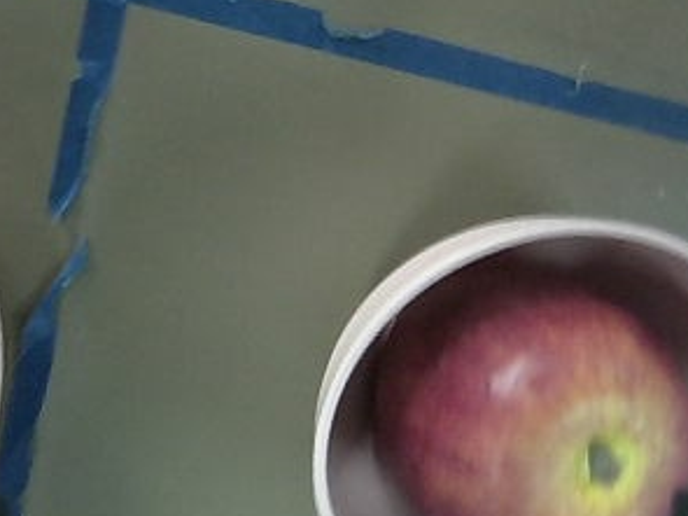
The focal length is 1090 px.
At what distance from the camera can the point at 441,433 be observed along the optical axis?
25.8 centimetres

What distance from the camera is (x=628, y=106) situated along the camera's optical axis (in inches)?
11.90

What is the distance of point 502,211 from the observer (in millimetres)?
304

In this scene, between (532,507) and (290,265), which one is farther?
(290,265)

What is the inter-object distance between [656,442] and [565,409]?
0.025m

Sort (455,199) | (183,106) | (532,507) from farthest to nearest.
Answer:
(455,199) → (183,106) → (532,507)

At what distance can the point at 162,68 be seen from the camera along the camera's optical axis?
10.86 inches

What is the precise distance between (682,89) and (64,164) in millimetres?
167

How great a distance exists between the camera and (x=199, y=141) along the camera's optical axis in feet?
0.930

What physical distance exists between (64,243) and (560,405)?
0.435ft

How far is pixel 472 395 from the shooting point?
0.837ft

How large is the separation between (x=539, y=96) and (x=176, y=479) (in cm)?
14.7

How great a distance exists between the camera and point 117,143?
280 millimetres

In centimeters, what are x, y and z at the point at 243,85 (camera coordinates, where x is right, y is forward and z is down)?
(-2.6, 28.1, -4.5)

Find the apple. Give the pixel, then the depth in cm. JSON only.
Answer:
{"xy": [542, 430], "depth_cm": 25.2}

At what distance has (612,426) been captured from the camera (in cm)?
25.6

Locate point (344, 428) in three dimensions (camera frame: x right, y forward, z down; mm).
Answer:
(0, 302, 47)
